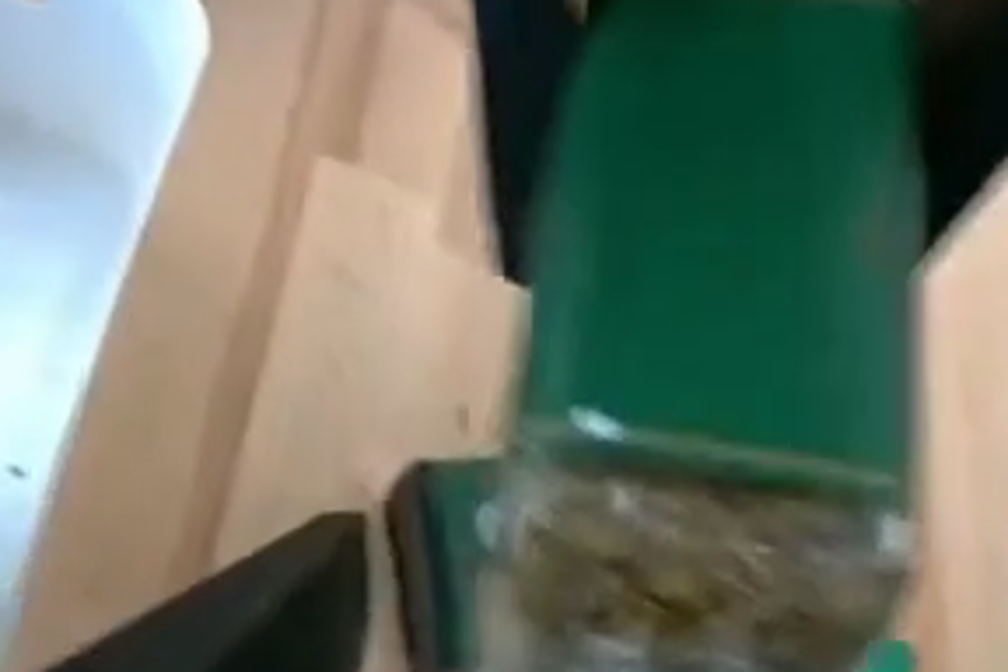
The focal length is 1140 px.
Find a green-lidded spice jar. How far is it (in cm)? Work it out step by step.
Pixel: (694, 589)
Endpoints: (526, 369), (911, 421)
Size in pixels = √((911 − 526)² + (421 − 369)²) = 388 px
True size ≈ 3.9 cm
Distance = focal length × true size ÷ size in pixels = 1140 × 3.9 ÷ 388 = 11.5 cm
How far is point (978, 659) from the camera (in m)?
0.403
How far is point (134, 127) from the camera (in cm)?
31.5
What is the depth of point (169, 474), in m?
0.306
